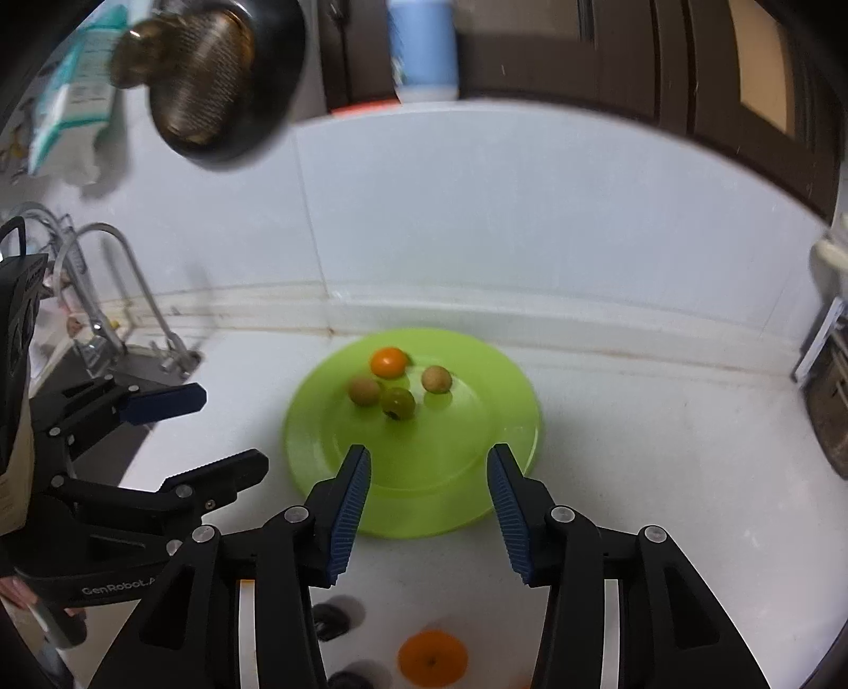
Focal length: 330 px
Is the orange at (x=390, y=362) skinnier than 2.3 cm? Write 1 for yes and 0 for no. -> 0
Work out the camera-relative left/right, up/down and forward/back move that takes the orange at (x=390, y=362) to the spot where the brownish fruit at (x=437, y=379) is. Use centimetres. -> 4.4 cm to the right / 1.5 cm down / 0.8 cm back
